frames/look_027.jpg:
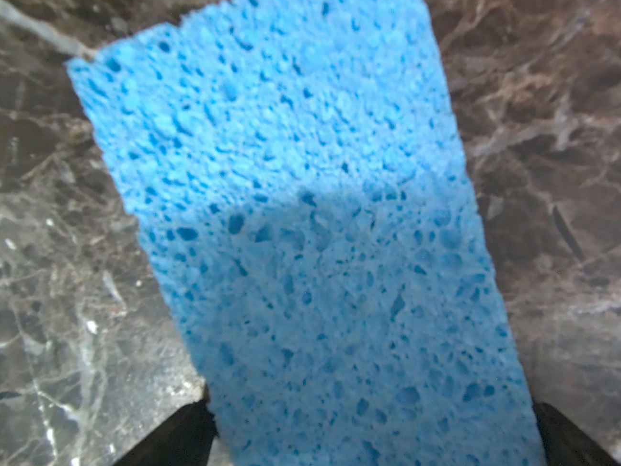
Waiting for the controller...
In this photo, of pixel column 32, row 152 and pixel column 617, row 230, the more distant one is pixel column 32, row 152.
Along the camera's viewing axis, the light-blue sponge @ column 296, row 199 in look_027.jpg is 8.2cm out.
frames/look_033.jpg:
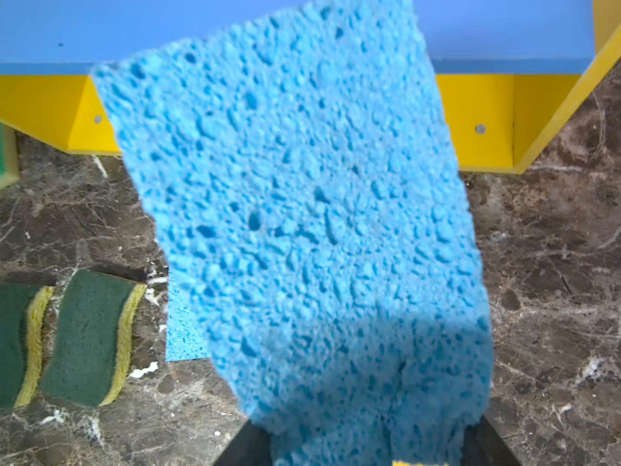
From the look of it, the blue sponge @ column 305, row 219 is 7.1cm from the camera.
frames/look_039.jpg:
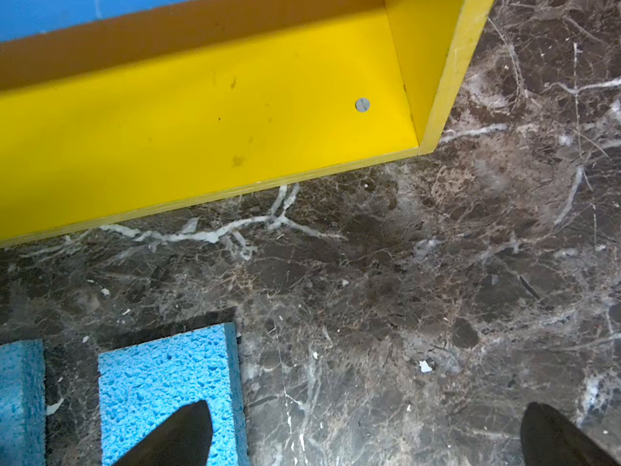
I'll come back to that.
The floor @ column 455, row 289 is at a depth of 18.9cm.
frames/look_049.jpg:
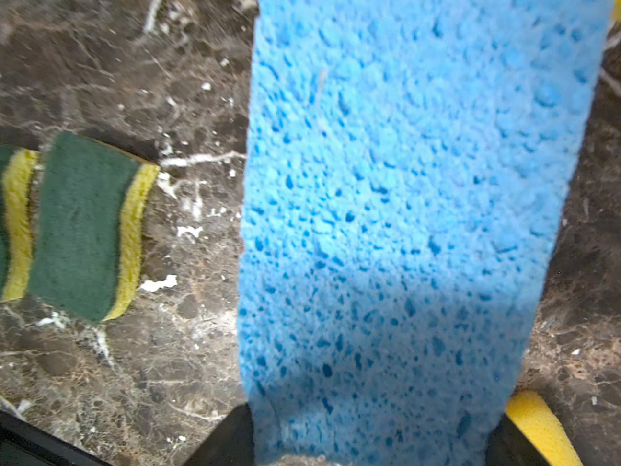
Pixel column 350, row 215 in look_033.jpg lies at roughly 7.2cm from the camera.
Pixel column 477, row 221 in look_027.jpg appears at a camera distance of 7.5cm.
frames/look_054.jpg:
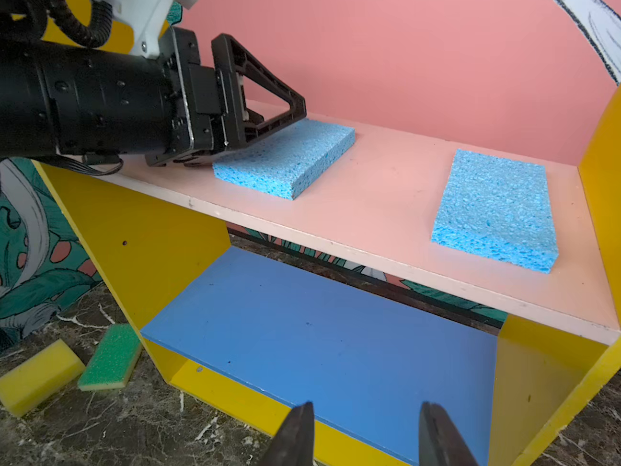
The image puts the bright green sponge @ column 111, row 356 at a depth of 63.7cm.
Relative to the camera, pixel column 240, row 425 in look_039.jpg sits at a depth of 19.5cm.
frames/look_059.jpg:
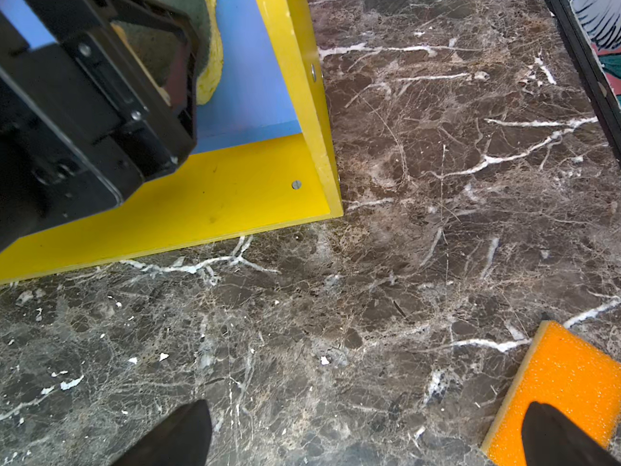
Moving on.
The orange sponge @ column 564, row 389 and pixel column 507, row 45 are 34.9cm apart.
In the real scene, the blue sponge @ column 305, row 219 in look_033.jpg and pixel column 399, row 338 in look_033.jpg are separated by 3.5cm, point to point.
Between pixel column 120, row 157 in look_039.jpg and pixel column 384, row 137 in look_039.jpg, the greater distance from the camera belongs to pixel column 120, row 157 in look_039.jpg.
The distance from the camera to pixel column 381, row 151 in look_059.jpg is 34.1cm.
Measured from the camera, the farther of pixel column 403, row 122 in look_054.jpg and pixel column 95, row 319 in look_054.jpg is pixel column 95, row 319 in look_054.jpg.
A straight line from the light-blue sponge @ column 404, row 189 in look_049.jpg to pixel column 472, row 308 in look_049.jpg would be 3.1cm long.
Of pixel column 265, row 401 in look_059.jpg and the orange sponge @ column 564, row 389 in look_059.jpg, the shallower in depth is the orange sponge @ column 564, row 389 in look_059.jpg.
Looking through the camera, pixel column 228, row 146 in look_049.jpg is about 23.7cm away.
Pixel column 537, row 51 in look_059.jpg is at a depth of 33.9cm.
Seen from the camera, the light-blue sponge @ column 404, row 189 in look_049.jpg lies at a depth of 7.2cm.
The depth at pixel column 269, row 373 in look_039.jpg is 20.3cm.
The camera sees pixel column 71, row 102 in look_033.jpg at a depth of 42.7cm.
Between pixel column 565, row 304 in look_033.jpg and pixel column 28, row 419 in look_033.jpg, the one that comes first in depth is pixel column 565, row 304 in look_033.jpg.
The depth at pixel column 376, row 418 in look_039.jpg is 18.5cm.
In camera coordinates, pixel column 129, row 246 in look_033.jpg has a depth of 38.7cm.
